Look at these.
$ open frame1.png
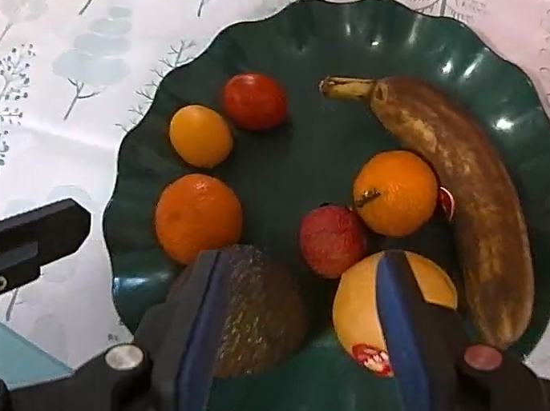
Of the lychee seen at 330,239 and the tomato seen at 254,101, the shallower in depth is the lychee.
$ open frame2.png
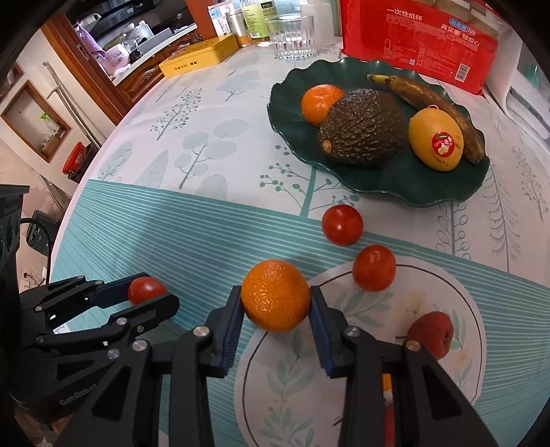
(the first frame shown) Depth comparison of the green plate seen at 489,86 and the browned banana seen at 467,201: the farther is the green plate.
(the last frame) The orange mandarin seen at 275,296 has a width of 3.8 cm.
